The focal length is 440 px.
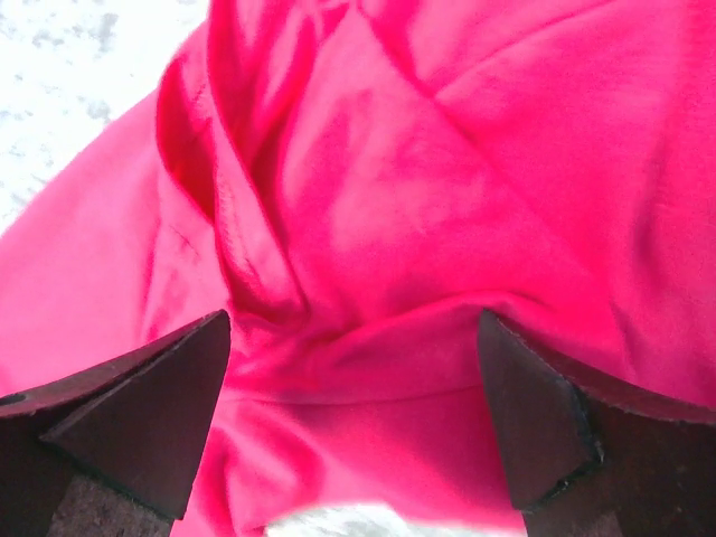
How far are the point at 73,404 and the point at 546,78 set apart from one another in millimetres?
139

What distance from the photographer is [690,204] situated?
4.83 inches

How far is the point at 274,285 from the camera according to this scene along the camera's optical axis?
0.520 ft

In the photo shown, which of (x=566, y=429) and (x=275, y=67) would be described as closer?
(x=566, y=429)

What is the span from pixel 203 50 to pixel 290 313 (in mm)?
95

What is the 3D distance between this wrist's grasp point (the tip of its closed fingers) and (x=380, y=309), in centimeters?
1.1

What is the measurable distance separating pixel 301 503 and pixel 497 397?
0.10 meters

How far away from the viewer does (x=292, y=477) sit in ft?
0.56

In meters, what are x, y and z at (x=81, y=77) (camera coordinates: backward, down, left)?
(-0.185, -0.080, 0.122)

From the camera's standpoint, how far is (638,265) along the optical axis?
131 millimetres

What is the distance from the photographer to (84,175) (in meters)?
0.19

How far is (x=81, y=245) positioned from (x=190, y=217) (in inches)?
2.81

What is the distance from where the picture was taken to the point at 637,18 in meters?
0.12

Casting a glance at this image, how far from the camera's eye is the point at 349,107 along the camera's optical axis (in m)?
0.14

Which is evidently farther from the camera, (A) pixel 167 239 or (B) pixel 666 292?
(A) pixel 167 239

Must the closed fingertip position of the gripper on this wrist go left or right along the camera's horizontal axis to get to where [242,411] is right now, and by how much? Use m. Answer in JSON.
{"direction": "left", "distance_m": 0.043}

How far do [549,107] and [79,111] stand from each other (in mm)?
190

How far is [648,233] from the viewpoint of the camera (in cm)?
12.9

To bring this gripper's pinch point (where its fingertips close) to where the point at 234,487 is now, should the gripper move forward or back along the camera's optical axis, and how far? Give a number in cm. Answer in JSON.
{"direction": "forward", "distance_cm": 3.5}

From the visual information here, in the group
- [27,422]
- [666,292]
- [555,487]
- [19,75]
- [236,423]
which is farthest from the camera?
[19,75]

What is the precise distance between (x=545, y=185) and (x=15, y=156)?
0.24 meters

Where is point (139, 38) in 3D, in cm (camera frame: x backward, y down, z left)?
(-17.2, -9.0, 9.0)

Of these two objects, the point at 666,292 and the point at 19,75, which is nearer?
the point at 666,292

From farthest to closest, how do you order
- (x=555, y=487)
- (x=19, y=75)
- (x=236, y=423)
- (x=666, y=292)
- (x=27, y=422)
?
1. (x=19, y=75)
2. (x=236, y=423)
3. (x=666, y=292)
4. (x=555, y=487)
5. (x=27, y=422)

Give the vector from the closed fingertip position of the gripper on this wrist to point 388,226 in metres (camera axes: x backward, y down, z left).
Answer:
(0.005, -0.031, -0.012)

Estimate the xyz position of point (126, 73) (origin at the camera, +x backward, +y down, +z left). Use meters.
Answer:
(-0.178, -0.079, 0.098)

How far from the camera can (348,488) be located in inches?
6.53
